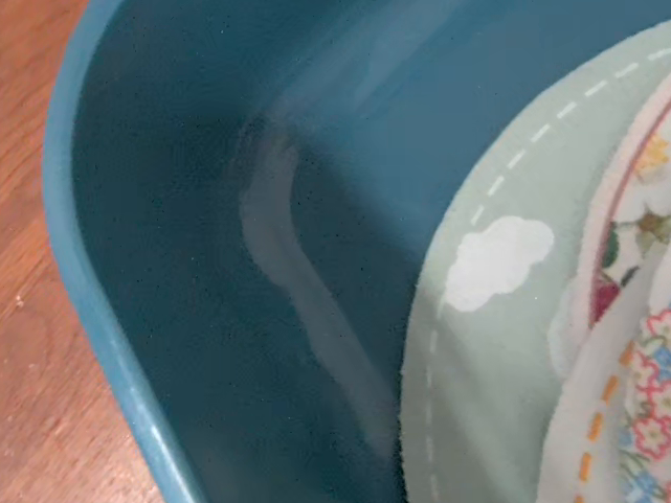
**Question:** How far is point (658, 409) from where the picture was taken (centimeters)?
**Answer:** 14.1 cm

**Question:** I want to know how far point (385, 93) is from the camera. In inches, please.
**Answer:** 7.3 in

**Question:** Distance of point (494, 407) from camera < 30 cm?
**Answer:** yes

